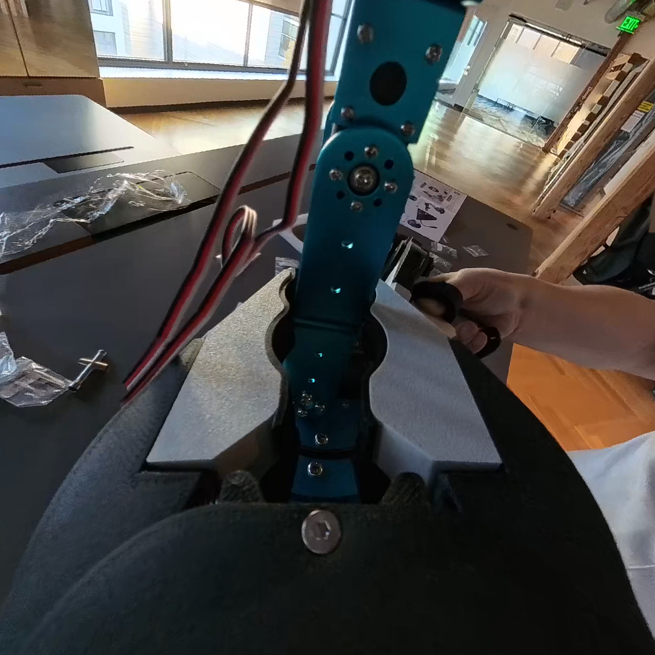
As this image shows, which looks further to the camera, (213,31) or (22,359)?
(213,31)

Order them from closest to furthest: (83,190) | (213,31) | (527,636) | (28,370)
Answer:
(527,636), (28,370), (83,190), (213,31)

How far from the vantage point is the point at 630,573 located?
1.015 feet

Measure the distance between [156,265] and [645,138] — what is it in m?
6.558

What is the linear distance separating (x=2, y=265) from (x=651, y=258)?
10.444 feet

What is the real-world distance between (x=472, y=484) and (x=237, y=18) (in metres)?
5.353

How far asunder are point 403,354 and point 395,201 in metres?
0.041

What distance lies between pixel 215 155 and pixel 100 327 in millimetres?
536

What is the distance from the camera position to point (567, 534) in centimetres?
5.5

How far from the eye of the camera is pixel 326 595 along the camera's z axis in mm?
47

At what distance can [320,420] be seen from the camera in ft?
0.475

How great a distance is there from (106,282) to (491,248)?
0.802 metres

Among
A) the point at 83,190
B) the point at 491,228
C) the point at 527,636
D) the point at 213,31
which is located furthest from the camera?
the point at 213,31

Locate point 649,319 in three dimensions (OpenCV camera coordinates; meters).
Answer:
(0.338, -0.010, 0.338)

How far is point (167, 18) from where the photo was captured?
10.208ft

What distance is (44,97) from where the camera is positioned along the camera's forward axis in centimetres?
150.7

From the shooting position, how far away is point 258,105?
435.5 centimetres

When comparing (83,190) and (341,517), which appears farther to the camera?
(83,190)

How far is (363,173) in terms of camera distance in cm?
8.1

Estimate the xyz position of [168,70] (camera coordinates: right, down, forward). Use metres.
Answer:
(-1.727, -2.822, 3.386)

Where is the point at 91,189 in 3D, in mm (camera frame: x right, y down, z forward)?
(-376, -224, 514)

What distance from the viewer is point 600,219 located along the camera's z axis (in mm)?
2325
